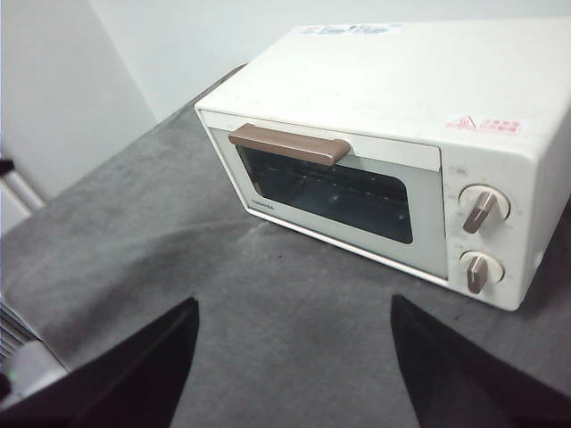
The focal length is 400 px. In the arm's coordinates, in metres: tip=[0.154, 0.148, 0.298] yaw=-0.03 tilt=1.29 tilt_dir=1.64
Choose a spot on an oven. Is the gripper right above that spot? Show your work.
Oven: at (401, 88)
Where the gripper would land: below the picture
Offset right in the picture ≈ 0.079 m
Offset up in the picture ≈ 0.271 m
Picture right, in the arm's axes = (cos(yaw), sin(yaw)) = (cos(-0.03), sin(-0.03)) = (1.000, -0.030)
Picture up, in the arm's axes = (-sin(yaw), cos(yaw)) = (0.030, 1.000)
Move = offset right × picture right + offset up × picture up = 0.079 × (1.000, -0.030) + 0.271 × (0.030, 1.000) = (0.087, 0.269) m
New position = tip + move = (0.154, 0.148) + (0.087, 0.269) = (0.241, 0.417) m
Distance to move = √(0.087² + 0.269²) = 0.283 m
Lined up (within 0.02 m)? 0.283 ≥ 0.02, so no
